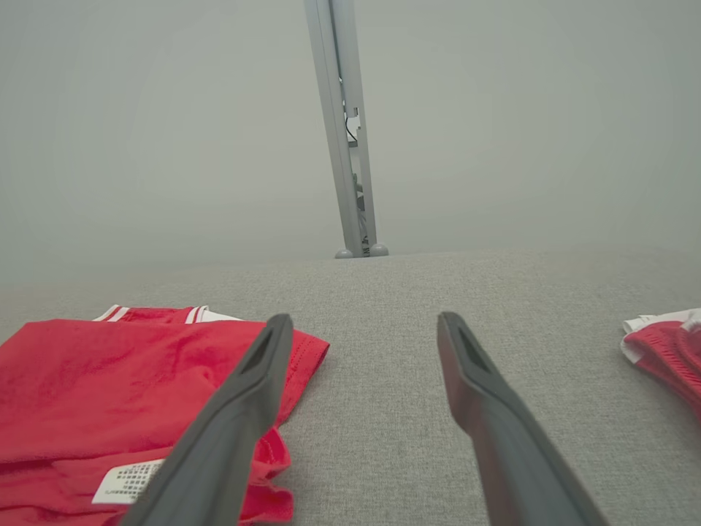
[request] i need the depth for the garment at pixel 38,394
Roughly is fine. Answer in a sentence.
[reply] From where the picture was taken, the garment at pixel 38,394 is about 0.23 m away.
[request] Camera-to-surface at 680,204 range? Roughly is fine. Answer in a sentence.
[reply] Looking through the camera, the surface at 680,204 is about 0.65 m away.
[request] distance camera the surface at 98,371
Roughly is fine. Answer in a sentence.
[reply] The estimated depth of the surface at 98,371 from the camera is 0.25 m.
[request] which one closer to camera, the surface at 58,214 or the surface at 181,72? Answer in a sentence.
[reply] Between the surface at 58,214 and the surface at 181,72, the one closer to the camera is the surface at 181,72.
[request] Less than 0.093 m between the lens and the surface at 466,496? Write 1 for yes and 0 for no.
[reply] 0
